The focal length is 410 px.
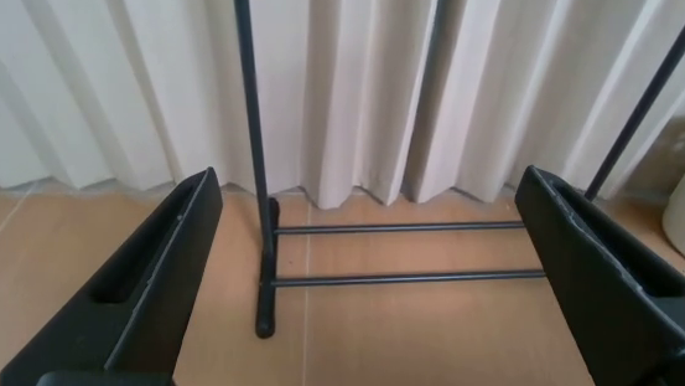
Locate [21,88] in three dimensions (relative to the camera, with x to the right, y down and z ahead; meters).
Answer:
(-0.744, -0.241, 0.932)

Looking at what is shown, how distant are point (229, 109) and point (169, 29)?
22.7 cm

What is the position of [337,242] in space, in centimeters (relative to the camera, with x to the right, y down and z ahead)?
(-1.5, 13.3, 108.9)

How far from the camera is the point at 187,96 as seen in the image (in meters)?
0.955

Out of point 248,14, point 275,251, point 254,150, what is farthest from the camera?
point 275,251

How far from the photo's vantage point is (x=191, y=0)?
2.714ft

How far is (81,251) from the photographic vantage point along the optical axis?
3.423 feet

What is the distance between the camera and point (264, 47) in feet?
2.864

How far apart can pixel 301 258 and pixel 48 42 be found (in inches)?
29.18

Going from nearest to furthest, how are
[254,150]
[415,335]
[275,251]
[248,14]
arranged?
[248,14]
[254,150]
[415,335]
[275,251]

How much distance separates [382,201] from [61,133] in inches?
34.02

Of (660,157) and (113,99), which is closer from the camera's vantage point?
(113,99)

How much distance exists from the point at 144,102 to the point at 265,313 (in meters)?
0.576

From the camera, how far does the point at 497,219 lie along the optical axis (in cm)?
117.6

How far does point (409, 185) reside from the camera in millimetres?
1145

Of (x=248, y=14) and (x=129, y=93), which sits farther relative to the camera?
(x=129, y=93)

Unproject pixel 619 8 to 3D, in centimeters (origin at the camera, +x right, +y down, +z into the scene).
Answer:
(57.3, -38.2, 83.8)

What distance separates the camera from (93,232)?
43.04 inches

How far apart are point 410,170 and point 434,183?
0.077 meters

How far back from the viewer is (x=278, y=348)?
86.8 cm

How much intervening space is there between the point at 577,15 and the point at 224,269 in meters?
1.013

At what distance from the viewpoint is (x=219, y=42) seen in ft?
2.907

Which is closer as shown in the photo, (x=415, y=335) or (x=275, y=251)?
(x=415, y=335)
